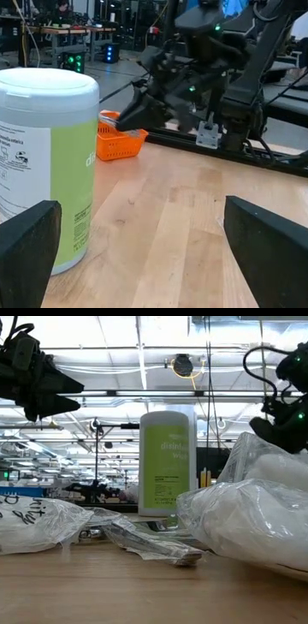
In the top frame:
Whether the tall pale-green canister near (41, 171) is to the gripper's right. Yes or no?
No

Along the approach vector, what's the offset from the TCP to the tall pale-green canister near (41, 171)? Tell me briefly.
Approx. 0.134 metres.

